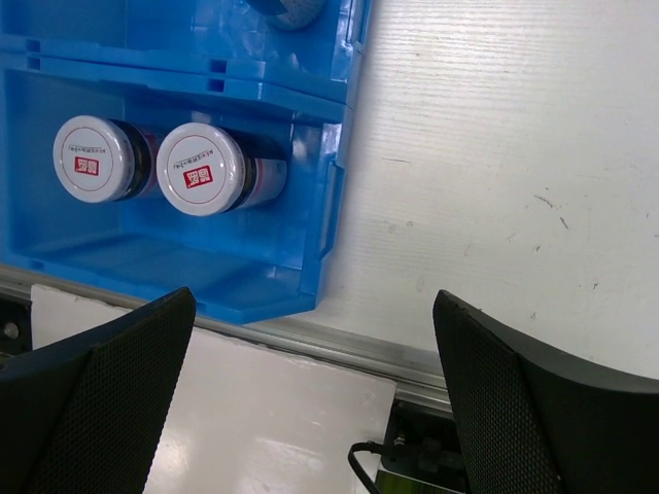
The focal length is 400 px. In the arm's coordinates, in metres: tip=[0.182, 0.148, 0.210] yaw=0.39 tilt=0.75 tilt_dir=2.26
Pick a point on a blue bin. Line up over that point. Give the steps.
Blue bin: pixel (196, 36)
Spot straight below the gripper: (385, 232)
Offset right in the picture ≈ -0.168 m
Offset up in the picture ≈ 0.164 m
Picture right, in the arm's axes = (cos(yaw), sin(yaw)) = (cos(0.39), sin(0.39)) = (0.925, 0.380)
Picture up, in the arm's axes = (-sin(yaw), cos(yaw)) = (-0.380, 0.925)
Move = offset right × picture right + offset up × picture up = -0.168 × (0.925, 0.380) + 0.164 × (-0.380, 0.925) = (-0.218, 0.088) m
Target = tip + move = (0.182, 0.148) + (-0.218, 0.088) = (-0.036, 0.236) m
Length of the move = √((-0.218)² + 0.088²) = 0.235 m
Already lined up (within 0.02 m)? 0.235 ≥ 0.02, so no
